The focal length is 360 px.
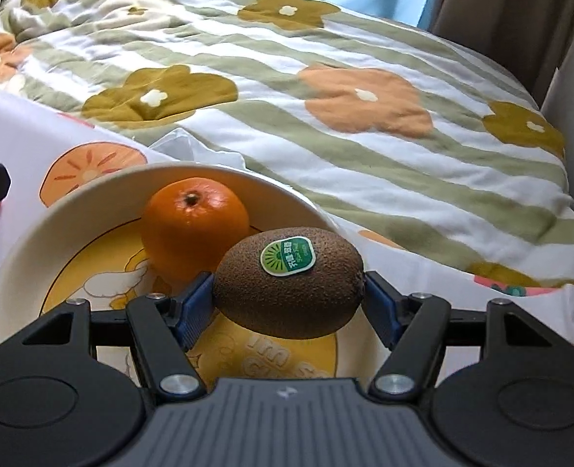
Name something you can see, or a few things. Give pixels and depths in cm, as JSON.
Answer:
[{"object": "cream bowl", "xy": [26, 253], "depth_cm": 16.5}, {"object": "brown kiwi", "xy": [288, 280], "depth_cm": 12.2}, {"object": "orange", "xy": [195, 226], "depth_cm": 17.4}, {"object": "white persimmon-print cloth", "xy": [21, 135], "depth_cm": 26.4}]

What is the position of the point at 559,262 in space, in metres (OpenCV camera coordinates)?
(0.406, 0.057, 0.437)

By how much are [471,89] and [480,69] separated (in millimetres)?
161

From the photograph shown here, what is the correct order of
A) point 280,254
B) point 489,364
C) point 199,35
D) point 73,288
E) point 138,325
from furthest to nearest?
point 199,35
point 73,288
point 280,254
point 138,325
point 489,364

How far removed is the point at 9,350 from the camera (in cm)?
5.7

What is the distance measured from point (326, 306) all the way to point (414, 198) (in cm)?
44.2

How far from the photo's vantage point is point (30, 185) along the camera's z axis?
231mm

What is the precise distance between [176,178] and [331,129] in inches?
17.69

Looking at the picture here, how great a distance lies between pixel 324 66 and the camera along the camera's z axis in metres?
0.741

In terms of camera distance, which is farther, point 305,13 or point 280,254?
point 305,13

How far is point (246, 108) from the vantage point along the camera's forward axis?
605mm

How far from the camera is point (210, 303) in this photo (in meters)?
0.130

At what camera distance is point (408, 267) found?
231 mm

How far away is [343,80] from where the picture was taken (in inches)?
27.85

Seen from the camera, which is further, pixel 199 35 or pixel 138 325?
pixel 199 35

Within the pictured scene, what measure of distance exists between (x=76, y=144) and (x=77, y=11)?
948 mm

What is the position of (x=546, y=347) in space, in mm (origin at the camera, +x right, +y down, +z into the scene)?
(55, 26, 62)

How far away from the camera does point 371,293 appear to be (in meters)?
0.121
